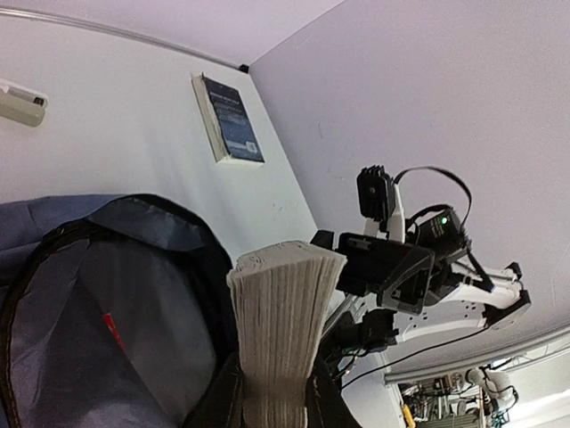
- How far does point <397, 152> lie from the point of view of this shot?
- Looks like 70.9 cm.
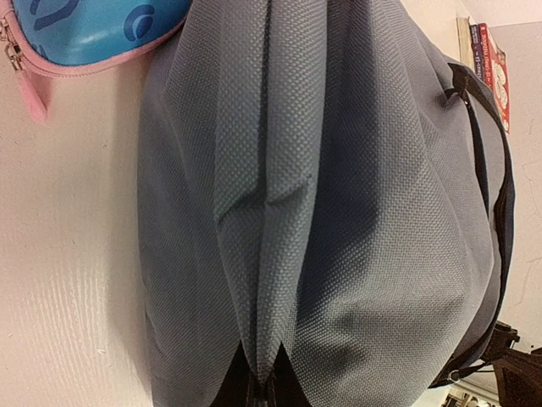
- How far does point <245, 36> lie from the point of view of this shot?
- Looks like 6.8 cm.
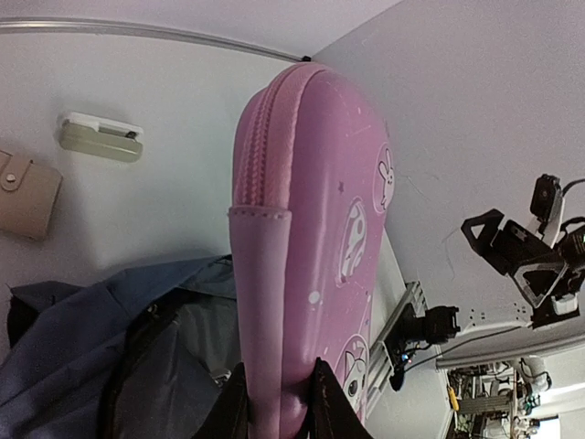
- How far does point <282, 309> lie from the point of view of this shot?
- Looks like 7.3 cm.
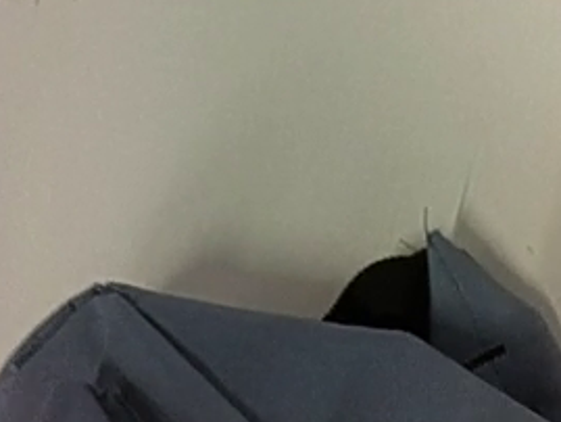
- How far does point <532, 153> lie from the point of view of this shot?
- Looks like 24.1 cm.
